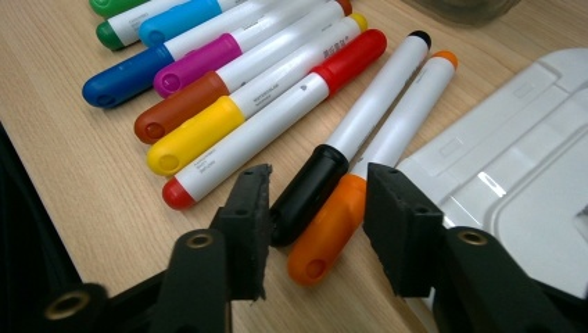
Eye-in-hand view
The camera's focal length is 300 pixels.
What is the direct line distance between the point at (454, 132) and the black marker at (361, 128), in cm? Around 4.6 centimetres.
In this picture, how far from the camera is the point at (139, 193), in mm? Around 140 millimetres.
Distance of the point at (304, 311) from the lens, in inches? Around 4.7 inches.
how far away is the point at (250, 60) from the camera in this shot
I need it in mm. Around 156 millimetres.
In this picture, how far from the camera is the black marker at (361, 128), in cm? Around 14.2 centimetres.
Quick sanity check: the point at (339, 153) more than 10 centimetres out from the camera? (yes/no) Yes.
